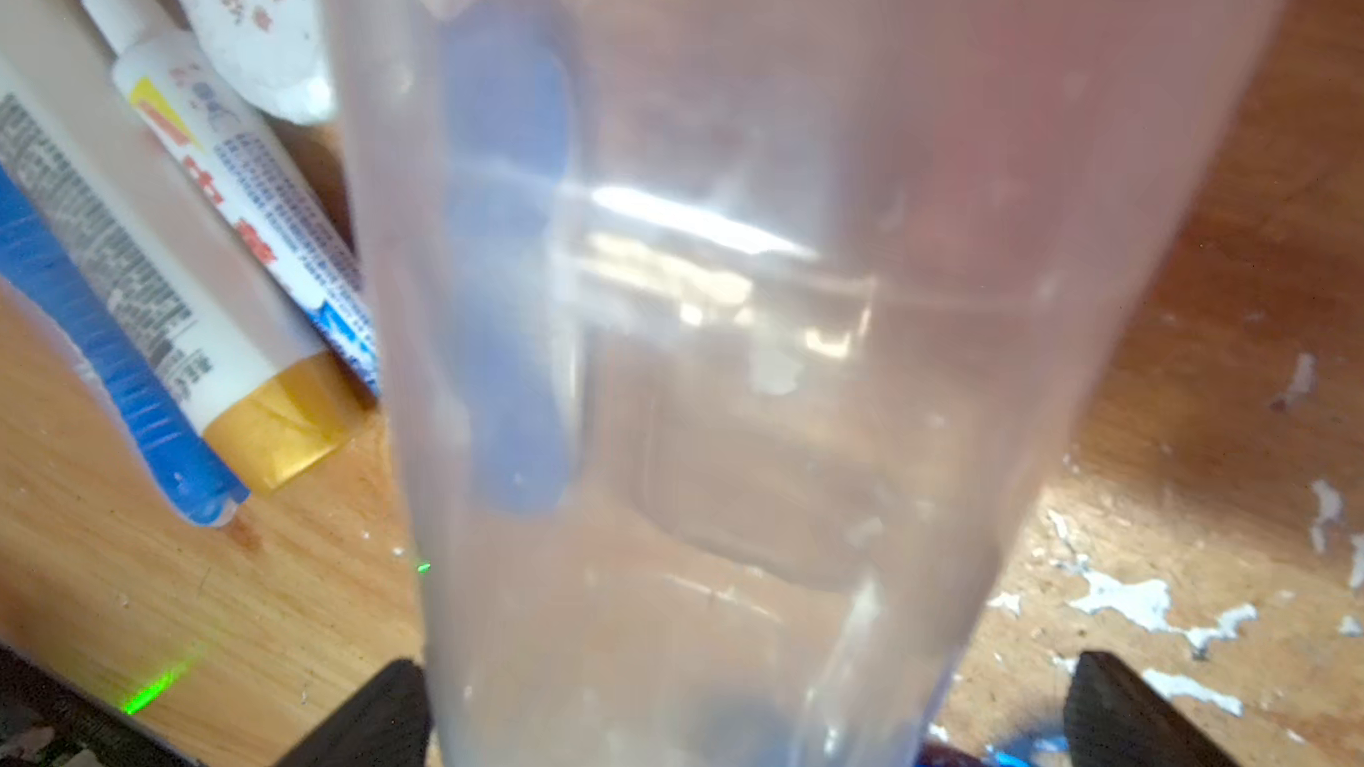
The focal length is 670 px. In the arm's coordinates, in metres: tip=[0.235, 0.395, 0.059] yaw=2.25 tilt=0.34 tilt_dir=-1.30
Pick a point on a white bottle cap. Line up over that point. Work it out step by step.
White bottle cap: pixel (131, 18)
Where the gripper would land: (825, 513)
Gap right in the picture ~ -0.135 m
Gap up in the picture ~ 0.086 m
Picture right, in the arm's axes = (cos(yaw), sin(yaw)) = (cos(2.25), sin(2.25)) = (-0.628, 0.778)
Picture up, in the arm's axes = (-sin(yaw), cos(yaw)) = (-0.778, -0.628)
Move = gap right * picture right + gap up * picture up = -0.135 * (-0.628, 0.778) + 0.086 * (-0.778, -0.628) = (0.018, -0.159) m
Goal = tip + move = (0.235, 0.395) + (0.018, -0.159) = (0.253, 0.236) m
Length of the move = sqrt(0.018**2 + (-0.159)**2) = 0.160 m
Lined up to begin with (within 0.02 m)? 0.160 >= 0.02, so no
